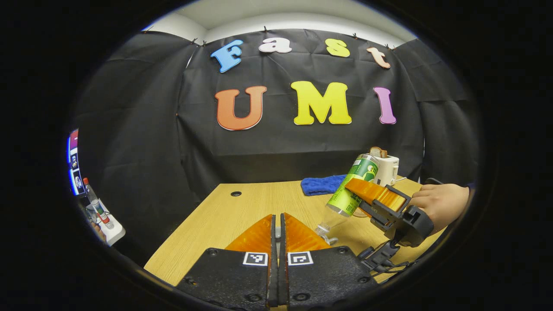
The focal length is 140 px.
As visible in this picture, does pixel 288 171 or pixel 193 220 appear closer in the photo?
pixel 193 220

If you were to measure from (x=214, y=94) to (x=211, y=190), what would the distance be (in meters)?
0.664

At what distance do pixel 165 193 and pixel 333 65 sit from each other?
1351 millimetres

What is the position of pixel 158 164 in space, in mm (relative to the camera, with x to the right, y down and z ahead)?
(-609, 33, 529)

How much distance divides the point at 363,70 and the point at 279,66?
561 millimetres

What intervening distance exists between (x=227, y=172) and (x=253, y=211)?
1.202ft

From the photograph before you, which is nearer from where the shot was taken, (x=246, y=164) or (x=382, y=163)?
(x=382, y=163)

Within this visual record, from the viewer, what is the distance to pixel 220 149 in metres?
0.721

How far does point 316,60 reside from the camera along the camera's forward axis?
2.140 feet

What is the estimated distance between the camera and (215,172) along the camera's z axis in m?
0.751

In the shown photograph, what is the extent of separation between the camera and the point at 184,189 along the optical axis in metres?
0.679

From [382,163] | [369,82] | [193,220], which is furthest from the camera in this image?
[369,82]

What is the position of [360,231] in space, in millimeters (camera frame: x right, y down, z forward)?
(236, 229, 279)

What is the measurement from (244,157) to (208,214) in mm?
391

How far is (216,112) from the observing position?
70.3 centimetres

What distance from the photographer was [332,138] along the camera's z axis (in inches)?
27.47

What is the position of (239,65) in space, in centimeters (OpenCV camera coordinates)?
(-23.2, -68.4, 67.2)

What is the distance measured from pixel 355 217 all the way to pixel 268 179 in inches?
19.61

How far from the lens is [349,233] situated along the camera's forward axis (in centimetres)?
28.5

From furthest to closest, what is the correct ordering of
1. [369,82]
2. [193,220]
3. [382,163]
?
1. [369,82]
2. [382,163]
3. [193,220]

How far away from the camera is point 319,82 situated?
669 mm

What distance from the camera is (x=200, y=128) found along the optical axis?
698mm

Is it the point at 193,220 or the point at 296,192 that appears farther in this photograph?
the point at 296,192
